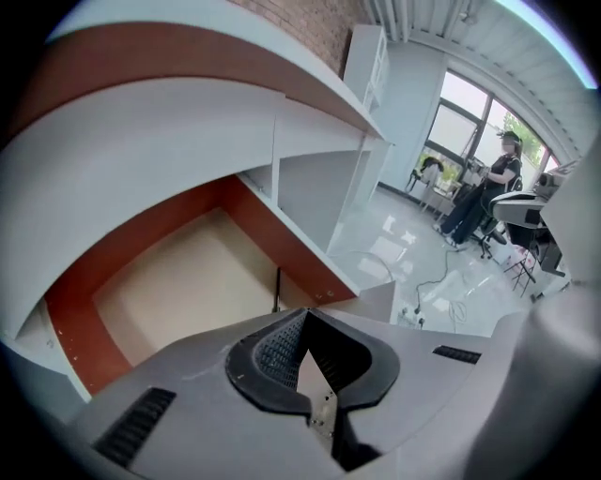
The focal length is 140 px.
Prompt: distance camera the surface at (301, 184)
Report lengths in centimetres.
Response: Around 73.4 cm

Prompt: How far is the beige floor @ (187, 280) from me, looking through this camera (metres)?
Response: Around 0.162 m

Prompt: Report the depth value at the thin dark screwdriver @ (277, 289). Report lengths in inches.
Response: Around 8.9 in

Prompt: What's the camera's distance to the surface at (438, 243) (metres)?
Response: Around 1.399 m

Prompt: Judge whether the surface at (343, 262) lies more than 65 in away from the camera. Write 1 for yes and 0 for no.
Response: 0

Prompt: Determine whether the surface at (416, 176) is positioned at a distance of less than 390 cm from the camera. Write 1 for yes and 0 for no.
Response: 1

